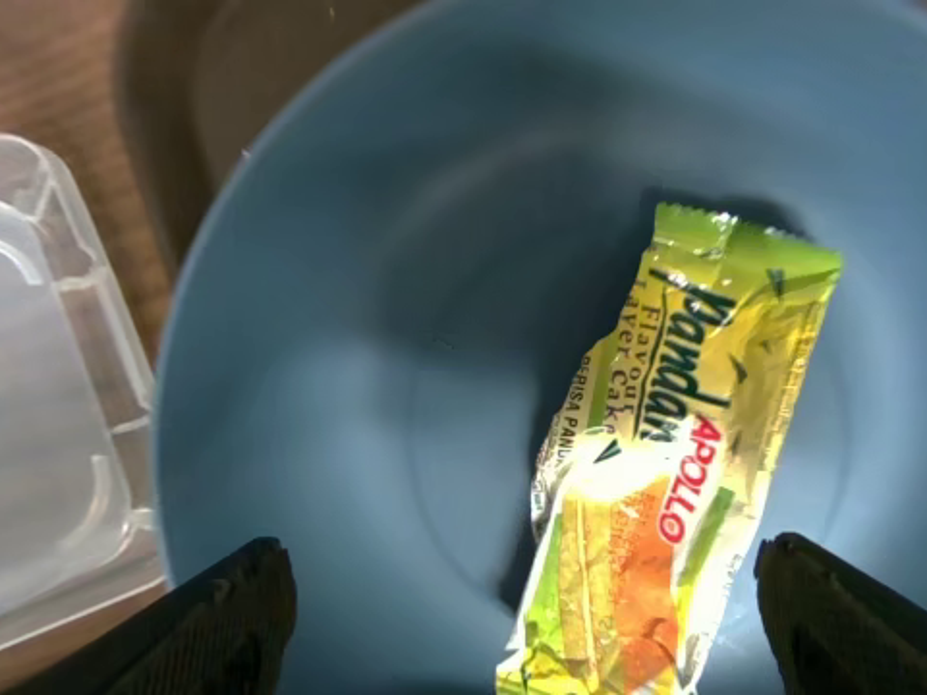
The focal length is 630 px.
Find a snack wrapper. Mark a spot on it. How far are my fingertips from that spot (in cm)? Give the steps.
Where the fingertips would meet: pixel (514, 571), depth ≈ 9.5 cm
Snack wrapper: pixel (667, 427), depth ≈ 14.7 cm
Forward = object depth - fingertip depth = 14.7 - 9.5 = 5.2 cm
Right of the fingertips ≈ 3.5 cm
Down from the fingertips ≈ -1.5 cm
Total distance = sqrt(forward^2 + right^2 + down^2) = sqrt(5.2^2 + 3.5^2 + (-1.5)^2) = 6.4 cm
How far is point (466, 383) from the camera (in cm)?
17.3
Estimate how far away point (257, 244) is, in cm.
13.9
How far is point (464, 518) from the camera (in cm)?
17.2
